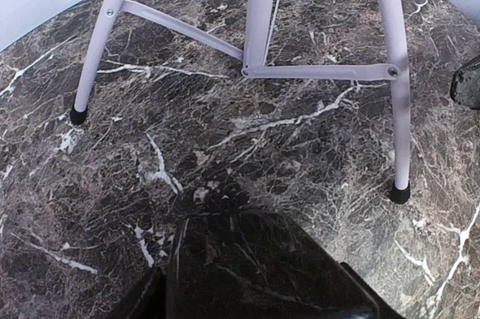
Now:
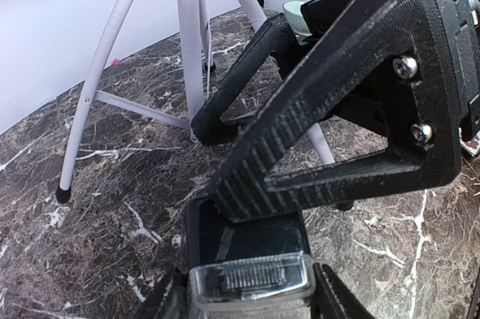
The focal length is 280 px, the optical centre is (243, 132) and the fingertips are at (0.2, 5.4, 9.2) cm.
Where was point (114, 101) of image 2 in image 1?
[148, 15]
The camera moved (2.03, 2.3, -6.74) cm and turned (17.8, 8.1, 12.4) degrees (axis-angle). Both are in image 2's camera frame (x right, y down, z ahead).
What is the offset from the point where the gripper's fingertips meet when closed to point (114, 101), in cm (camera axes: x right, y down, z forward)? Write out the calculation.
In image 1: (148, 15)
Lens distortion: too large to triangulate
Depth by eye ~ 26.5 cm
Right of the camera ~ -13.3 cm
Down from the camera ~ -3.1 cm
From the fingertips = (right, down, depth) - fingertips = (-13.3, -3.1, 26.5) - (0.2, 5.4, 9.2) = (-13.5, -8.5, 17.3) cm
Would the fingertips close on that exact spot? no
